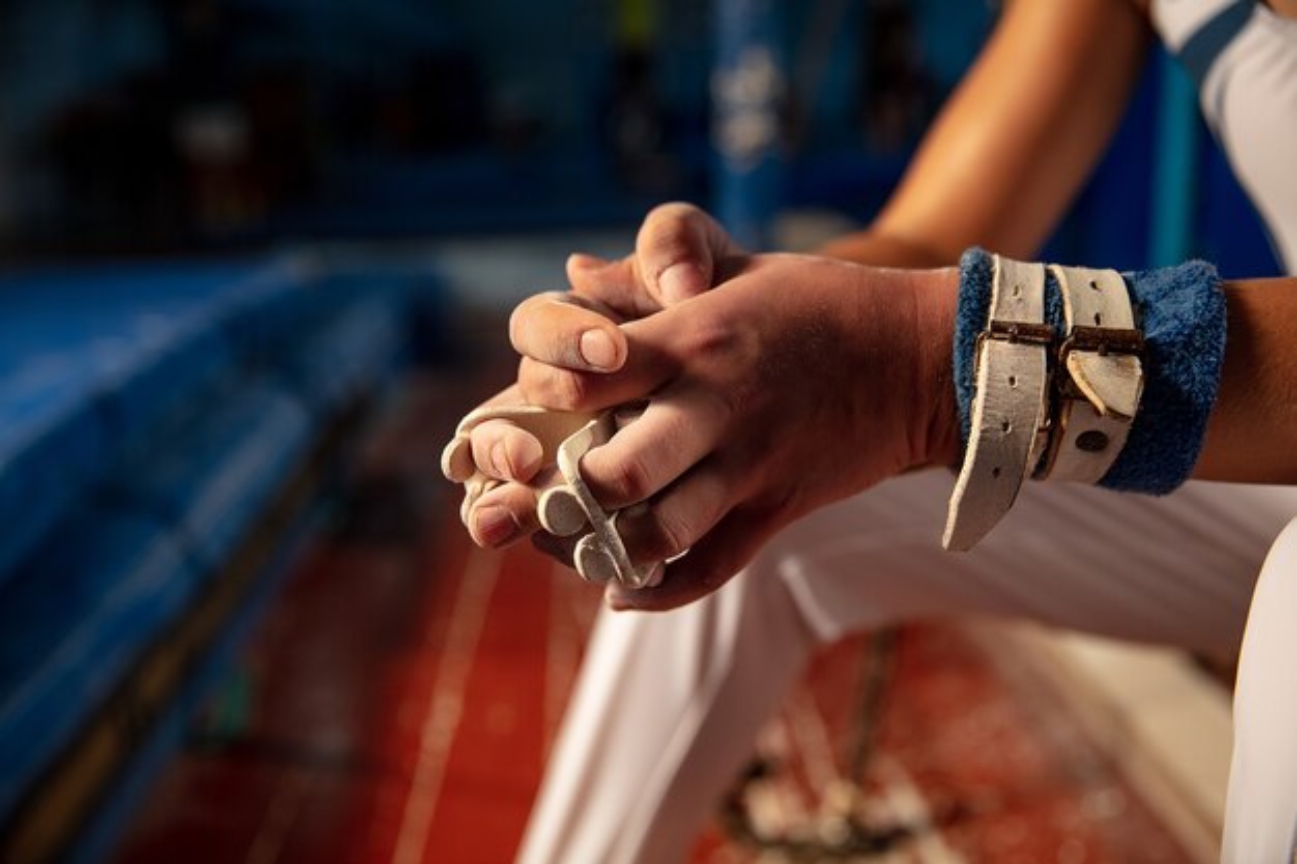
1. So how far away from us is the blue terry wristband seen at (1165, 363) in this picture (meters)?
roughly 0.530 m
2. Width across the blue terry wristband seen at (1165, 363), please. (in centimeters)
roughly 8.2 cm
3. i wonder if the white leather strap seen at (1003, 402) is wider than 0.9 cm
yep
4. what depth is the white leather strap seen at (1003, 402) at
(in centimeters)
roughly 52.7 cm
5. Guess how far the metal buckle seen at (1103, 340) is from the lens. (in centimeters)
roughly 52.8 cm
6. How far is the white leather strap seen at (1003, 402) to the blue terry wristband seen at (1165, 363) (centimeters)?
roughly 5.0 cm
